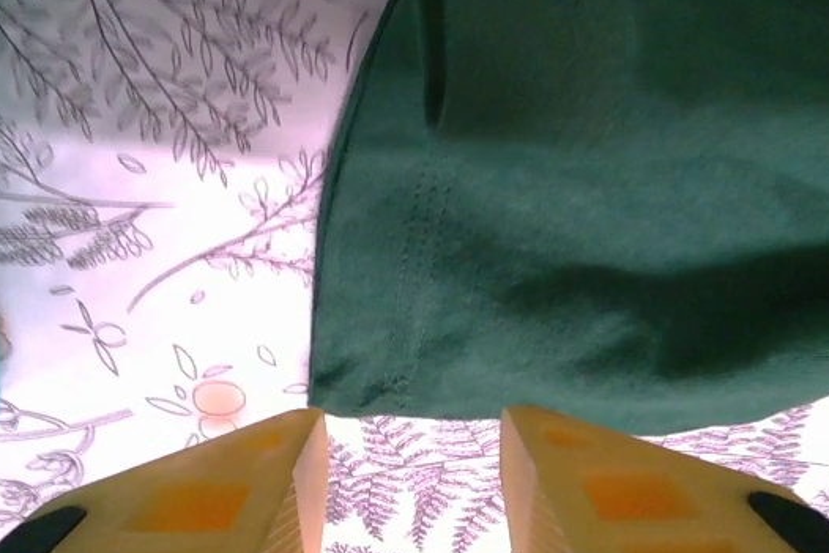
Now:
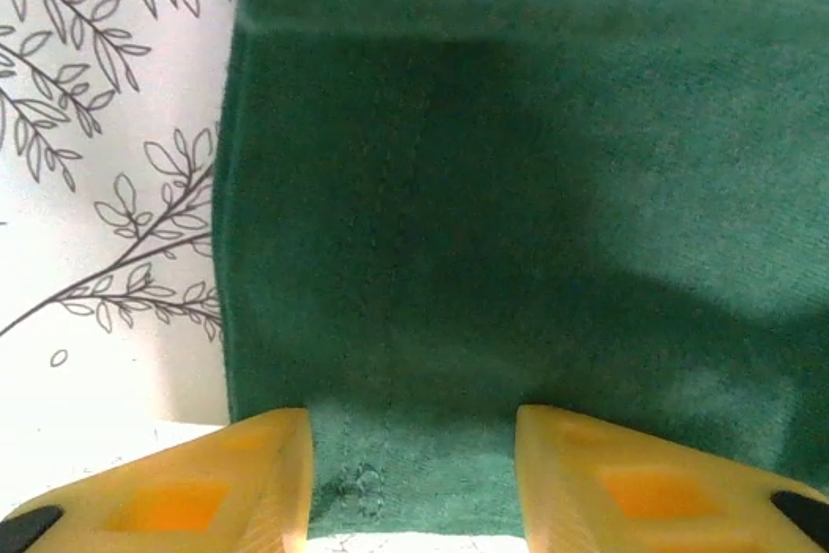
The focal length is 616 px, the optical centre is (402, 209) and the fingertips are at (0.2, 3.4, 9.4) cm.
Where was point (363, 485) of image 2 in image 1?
[398, 387]
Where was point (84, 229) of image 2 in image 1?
[229, 211]
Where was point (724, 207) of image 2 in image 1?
[639, 211]
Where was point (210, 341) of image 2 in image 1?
[305, 287]
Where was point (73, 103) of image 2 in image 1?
[234, 130]
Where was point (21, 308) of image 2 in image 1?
[176, 262]
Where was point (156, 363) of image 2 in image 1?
[267, 301]
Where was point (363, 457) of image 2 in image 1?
[399, 372]
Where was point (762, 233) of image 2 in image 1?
[660, 228]
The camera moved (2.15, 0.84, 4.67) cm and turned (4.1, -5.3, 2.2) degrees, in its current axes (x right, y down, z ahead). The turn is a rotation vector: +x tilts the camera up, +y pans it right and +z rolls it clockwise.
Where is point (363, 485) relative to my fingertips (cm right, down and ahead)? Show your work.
Same point in image 1: (398, 387)
Lens distortion: small
Without the rotation = (398, 387) rotated by (-4.1, 5.3, -2.2) degrees = (464, 436)
Parallax in x = 464 - 363 = 101 px
Pixels from centre = 464 - 402 = 62 px
Depth = (focal length * move right - pixels from centre * move ahead) / parallax = (616 * 2.15 - 62 * 4.67) / 101 = (1324.4 - 289.54) / 101 = 1034.86 / 101 = 10.2 cm
Right of the camera = (x - centre x) * depth / focal length = (363 - 402) * 10.2 / 616 = -0.6 cm
Down from the camera = (y - centre y) * depth / focal length = (485 - 209) * 10.2 / 616 = 4.6 cm
From the fingertips = (right, down, depth) - fingertips = (-0.6, 4.6, 10.2) - (0.2, 3.4, 9.4) = (-0.8, 1.2, 0.8) cm
Would the fingertips close on that exact spot? maybe
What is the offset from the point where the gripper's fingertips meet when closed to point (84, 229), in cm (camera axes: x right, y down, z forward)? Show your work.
Same point in image 1: (229, 211)
Lens distortion: small
Without the rotation = (229, 211) rotated by (-4.1, 5.3, -2.2) degrees = (290, 260)
Parallax in x = 290 - 84 = 206 px
Pixels from centre = 290 - 402 = -112 px
Depth = (focal length * move right - pixels from centre * move ahead) / parallax = (616 * 2.15 - (-112) * 4.67) / 206 = (1324.4 - (-523.04)) / 206 = 1847.44 / 206 = 9.0 cm
Right of the camera = (x - centre x) * depth / focal length = (84 - 402) * 9.0 / 616 = -4.6 cm
Down from the camera = (y - centre y) * depth / focal length = (229 - 209) * 9.0 / 616 = 0.3 cm
From the fingertips = (right, down, depth) - fingertips = (-4.6, 0.3, 9.0) - (0.2, 3.4, 9.4) = (-4.8, -3.1, -0.4) cm
Would the fingertips close on that exact spot? no
